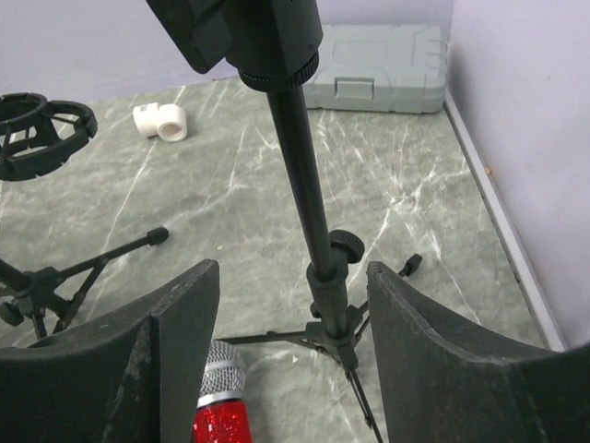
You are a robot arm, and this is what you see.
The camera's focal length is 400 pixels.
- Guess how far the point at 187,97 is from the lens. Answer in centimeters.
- 54.5 cm.
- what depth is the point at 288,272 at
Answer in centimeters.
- 37.7 cm.
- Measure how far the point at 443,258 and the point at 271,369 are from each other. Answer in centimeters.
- 18.1 cm.
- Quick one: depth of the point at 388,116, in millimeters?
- 470 mm.
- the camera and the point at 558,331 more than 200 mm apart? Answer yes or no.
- Yes.
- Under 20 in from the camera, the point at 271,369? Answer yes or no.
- Yes.
